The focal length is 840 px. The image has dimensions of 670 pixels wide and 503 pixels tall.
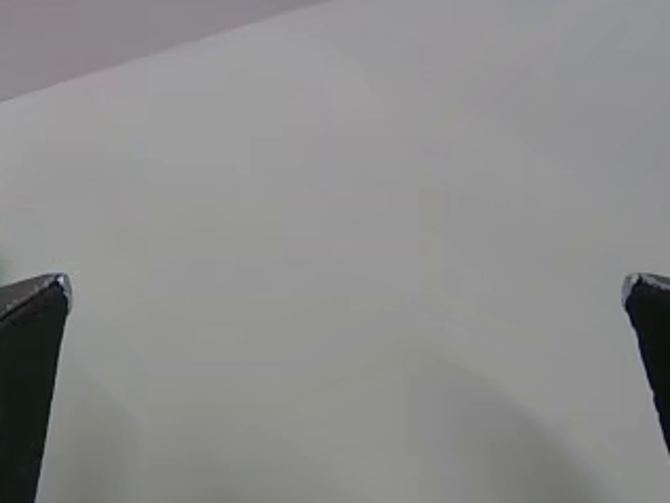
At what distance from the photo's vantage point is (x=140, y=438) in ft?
0.482

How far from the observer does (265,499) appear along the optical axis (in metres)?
0.137

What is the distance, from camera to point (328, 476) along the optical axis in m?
0.141

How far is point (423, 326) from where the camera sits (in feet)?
0.556

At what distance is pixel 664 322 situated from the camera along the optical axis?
0.320 feet

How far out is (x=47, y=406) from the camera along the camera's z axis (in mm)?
92

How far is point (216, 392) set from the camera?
0.512ft
